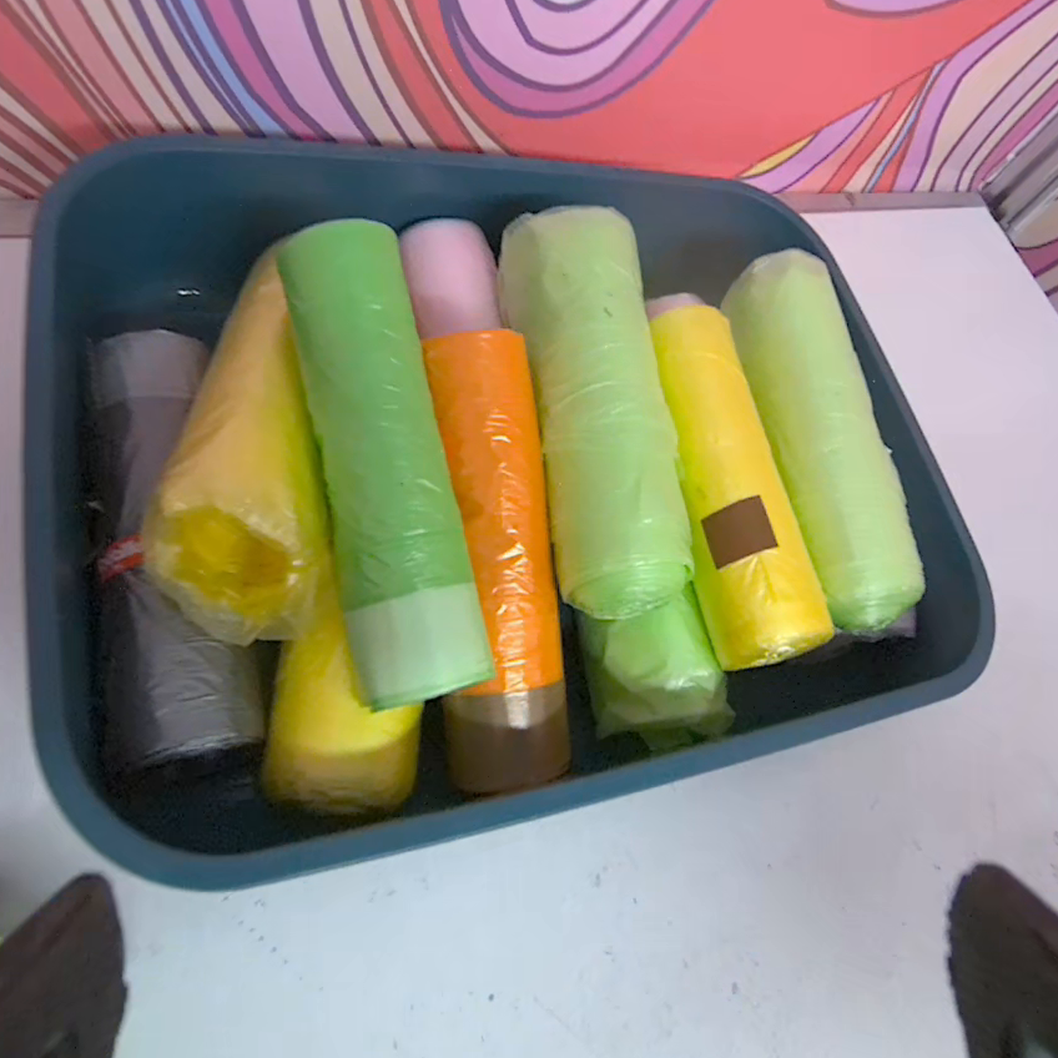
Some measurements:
From where the picture was taken, the paler green roll located at (568, 257) is about 0.326 m away.
Side to side, the width of the paler green roll located at (568, 257) is about 0.046 m.
In camera coordinates, the yellow roll located at (760, 590) has a depth of 0.297 m.
At full length, the paler green roll located at (568, 257) measures close to 0.150 m.
